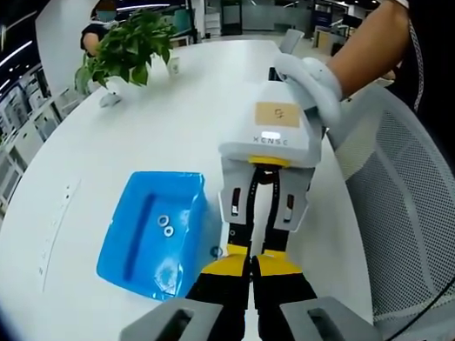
(1) Tell me how long the tan sticker located at <274, 114> is, end to end. Use inches. A rough figure will do. Reply in plain English.
Solution: That's around 1 inch.
